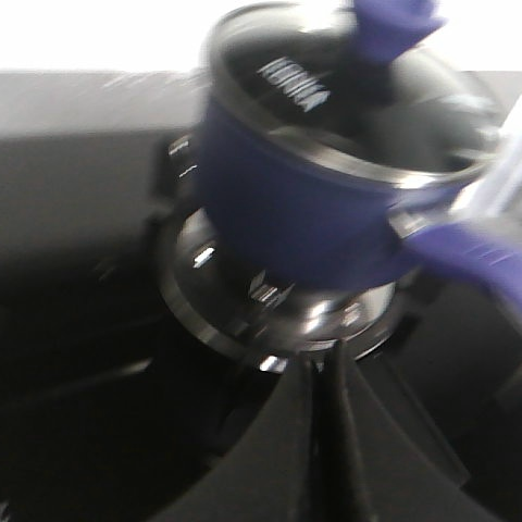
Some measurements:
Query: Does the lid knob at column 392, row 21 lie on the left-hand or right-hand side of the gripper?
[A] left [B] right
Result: B
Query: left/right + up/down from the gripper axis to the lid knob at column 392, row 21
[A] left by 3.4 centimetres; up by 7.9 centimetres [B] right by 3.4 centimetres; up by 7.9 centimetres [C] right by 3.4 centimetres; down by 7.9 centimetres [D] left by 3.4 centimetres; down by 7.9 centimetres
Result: B
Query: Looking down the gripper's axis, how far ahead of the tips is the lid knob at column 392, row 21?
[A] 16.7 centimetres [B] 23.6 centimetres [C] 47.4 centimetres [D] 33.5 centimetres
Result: A
